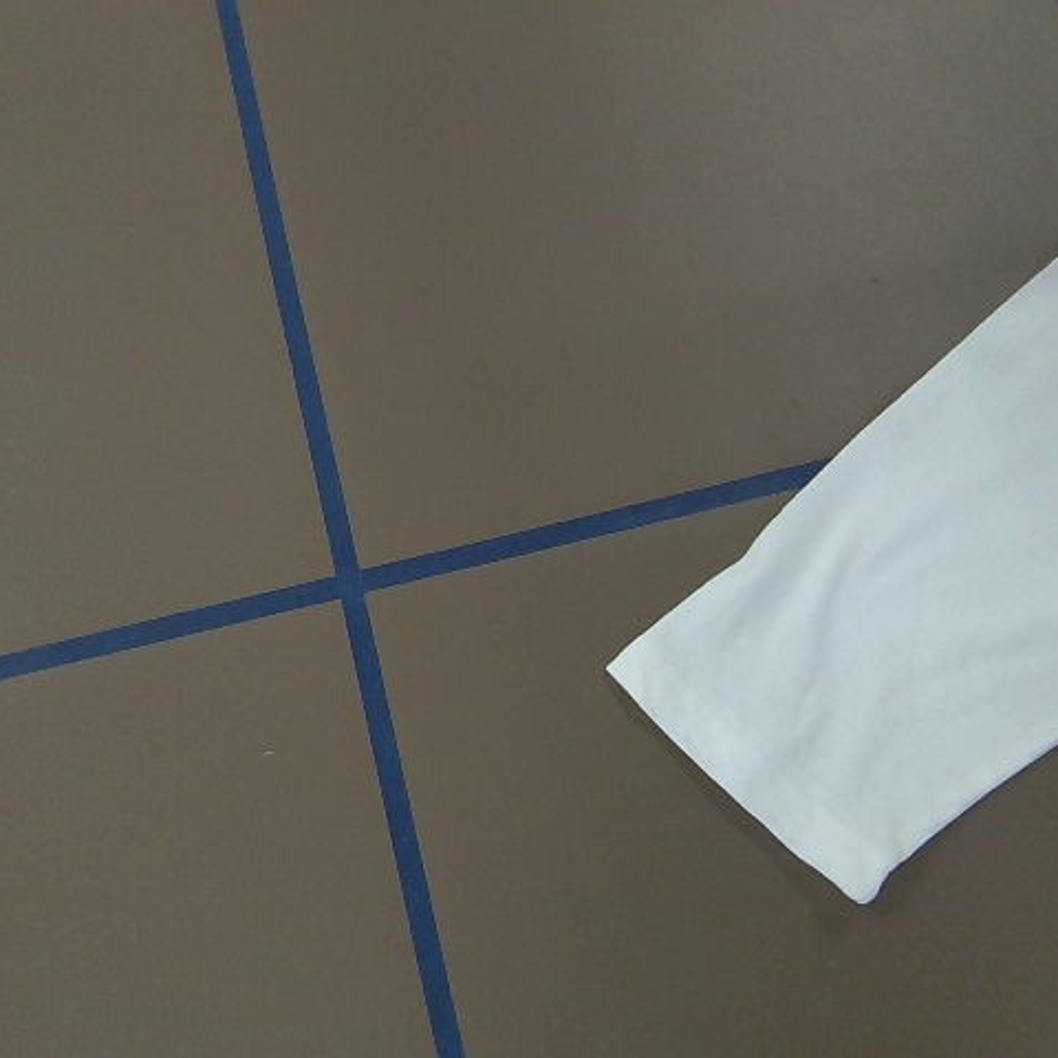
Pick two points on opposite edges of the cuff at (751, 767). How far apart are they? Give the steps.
Real span ≈ 13.1 cm
Edges: (625, 650), (878, 886)
Apparent span = √((878 − 625)² + (886 − 650)²) = 346 px
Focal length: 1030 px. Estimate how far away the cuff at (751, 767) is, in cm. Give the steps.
Distance from the camera = focal length × real span ÷ apparent span = 1030 × 13.1 ÷ 346 = 39.0 cm
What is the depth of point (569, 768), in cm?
40.7
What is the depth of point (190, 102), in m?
0.485
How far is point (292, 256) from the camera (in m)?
0.465
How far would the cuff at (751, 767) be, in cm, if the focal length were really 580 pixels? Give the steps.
Distance from the camera = focal length × real span ÷ apparent span = 580 × 13.1 ÷ 346 = 22.0 cm
